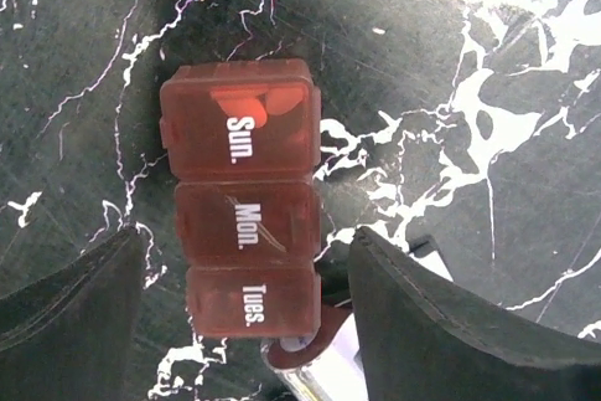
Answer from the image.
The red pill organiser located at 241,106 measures 3.8 centimeters across.
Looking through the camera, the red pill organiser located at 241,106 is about 13.3 centimeters away.
